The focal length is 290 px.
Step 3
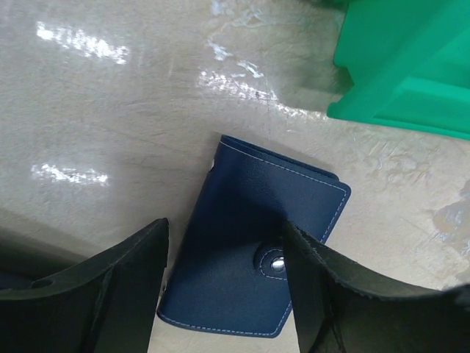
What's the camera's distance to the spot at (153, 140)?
13.7 cm
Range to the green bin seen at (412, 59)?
9.0 cm
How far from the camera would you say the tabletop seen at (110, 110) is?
12.8 cm
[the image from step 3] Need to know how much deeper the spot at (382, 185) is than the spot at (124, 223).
3.1 cm
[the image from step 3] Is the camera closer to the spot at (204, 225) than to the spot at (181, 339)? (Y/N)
Y
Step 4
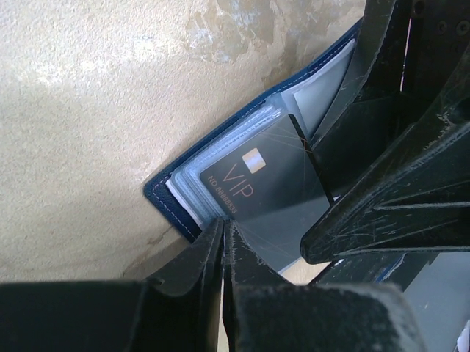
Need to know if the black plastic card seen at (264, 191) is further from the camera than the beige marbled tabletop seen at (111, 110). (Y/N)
Y
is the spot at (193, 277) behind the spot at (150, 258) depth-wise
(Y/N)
N
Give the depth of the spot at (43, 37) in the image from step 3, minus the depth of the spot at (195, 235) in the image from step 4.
-3.4 cm
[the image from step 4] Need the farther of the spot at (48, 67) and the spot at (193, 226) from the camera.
the spot at (193, 226)
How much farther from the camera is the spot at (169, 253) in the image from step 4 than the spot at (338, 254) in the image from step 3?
4.8 cm
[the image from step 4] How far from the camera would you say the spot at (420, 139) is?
10.3 cm
